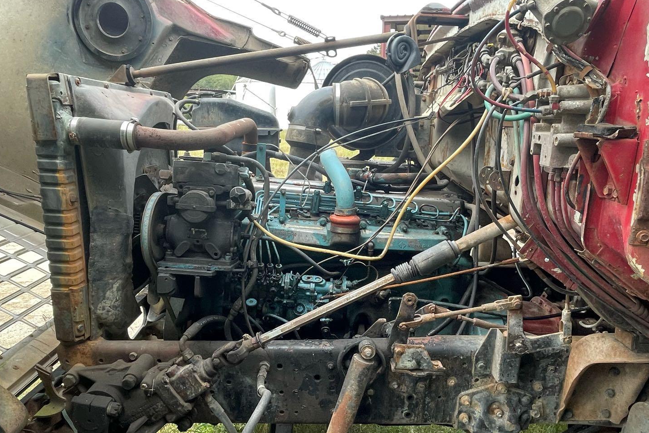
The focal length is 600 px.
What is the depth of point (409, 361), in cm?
158.7
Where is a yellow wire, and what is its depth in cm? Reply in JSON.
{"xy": [399, 214], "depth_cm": 211.8}
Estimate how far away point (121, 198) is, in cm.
173.6
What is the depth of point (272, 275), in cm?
219.8
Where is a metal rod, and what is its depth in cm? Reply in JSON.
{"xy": [260, 54], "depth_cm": 247.8}
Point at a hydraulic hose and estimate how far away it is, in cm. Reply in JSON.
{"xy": [250, 421], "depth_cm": 147.8}
